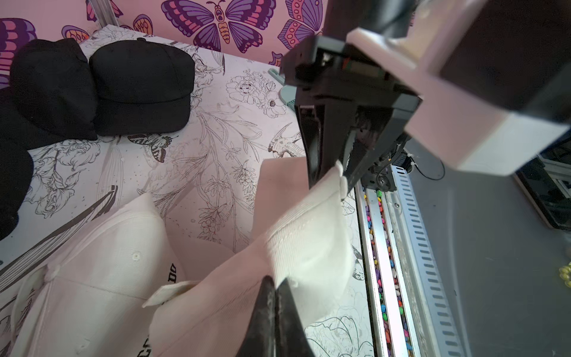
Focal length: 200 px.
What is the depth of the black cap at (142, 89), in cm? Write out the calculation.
Real span ≈ 18.9 cm
Endpoints: (140, 38), (144, 133)
Span in the image = sqrt((144 - 140)^2 + (133 - 38)^2) = 95 px
Distance from the camera = focal length * real span / span in the image = 200 * 18.9 / 95 = 39.8 cm
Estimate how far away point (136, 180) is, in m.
0.344
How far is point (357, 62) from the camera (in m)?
0.119
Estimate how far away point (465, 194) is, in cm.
44.9
